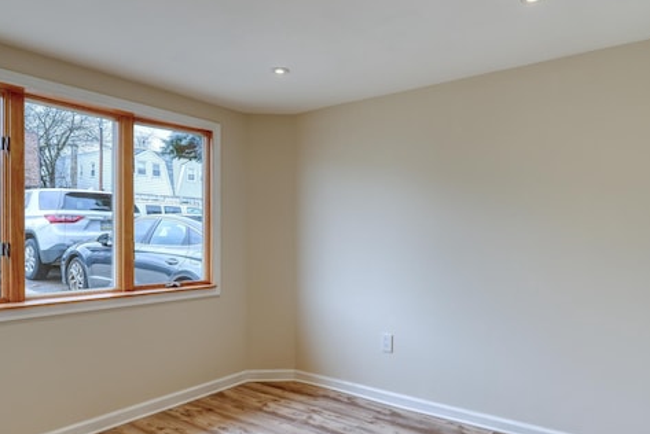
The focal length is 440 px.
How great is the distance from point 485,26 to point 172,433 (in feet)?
9.95

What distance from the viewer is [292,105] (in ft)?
11.9

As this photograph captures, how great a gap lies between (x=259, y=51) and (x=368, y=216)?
1.45 m

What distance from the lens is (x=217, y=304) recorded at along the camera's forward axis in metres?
3.62

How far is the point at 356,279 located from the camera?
3.49 metres

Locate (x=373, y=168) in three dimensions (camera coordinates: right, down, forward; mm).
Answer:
(381, -375, 3431)

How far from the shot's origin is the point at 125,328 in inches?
118

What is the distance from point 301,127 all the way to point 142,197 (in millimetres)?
1430

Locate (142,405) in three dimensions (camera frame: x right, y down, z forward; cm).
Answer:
(-129, 134, 305)

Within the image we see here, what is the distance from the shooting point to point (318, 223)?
12.2ft

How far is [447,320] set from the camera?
3002 millimetres

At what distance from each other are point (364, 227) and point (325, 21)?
1.63 metres

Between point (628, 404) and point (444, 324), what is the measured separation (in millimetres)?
1140

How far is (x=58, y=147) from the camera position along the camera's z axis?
9.32ft

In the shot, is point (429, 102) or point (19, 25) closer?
point (19, 25)

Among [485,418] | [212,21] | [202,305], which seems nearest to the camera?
[212,21]

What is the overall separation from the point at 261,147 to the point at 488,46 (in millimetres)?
2064

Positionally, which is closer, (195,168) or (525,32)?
(525,32)

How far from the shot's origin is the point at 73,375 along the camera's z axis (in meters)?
2.72

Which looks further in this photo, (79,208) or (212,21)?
(79,208)

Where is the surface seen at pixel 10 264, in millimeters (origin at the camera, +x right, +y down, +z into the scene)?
(-1819, 281, 2578)

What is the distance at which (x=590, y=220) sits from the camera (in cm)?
251

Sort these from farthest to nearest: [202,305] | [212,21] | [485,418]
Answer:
1. [202,305]
2. [485,418]
3. [212,21]
